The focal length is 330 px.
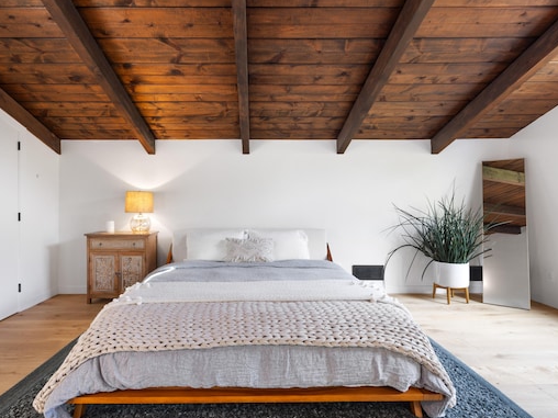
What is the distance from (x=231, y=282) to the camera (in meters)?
2.42

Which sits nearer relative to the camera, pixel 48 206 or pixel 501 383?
pixel 501 383

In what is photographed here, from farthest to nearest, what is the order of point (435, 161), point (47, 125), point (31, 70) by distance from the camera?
point (435, 161), point (47, 125), point (31, 70)

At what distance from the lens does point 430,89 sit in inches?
129

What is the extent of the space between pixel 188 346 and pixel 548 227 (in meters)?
4.02

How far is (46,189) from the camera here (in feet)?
12.1

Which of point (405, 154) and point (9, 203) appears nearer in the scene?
point (9, 203)

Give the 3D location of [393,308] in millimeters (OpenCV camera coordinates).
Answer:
(657, 577, 1996)

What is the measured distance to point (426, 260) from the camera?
4.26 meters

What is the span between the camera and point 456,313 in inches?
138

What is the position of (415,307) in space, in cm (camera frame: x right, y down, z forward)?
(142, 103, 364)

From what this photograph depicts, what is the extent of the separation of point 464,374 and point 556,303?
7.43ft

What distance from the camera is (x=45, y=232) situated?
3.69m

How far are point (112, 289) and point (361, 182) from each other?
3.14m

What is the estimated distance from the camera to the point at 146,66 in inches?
111

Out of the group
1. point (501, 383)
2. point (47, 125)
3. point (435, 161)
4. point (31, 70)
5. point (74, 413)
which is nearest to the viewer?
point (74, 413)

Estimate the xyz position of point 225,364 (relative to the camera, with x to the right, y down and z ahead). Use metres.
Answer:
(-0.27, 0.76, 1.63)

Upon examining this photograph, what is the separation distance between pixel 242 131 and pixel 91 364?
2639 millimetres

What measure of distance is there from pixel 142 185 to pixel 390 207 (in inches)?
121

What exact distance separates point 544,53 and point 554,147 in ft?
4.68

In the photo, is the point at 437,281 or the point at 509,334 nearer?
the point at 509,334

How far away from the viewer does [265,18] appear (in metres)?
2.43

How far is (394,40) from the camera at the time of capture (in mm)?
2530
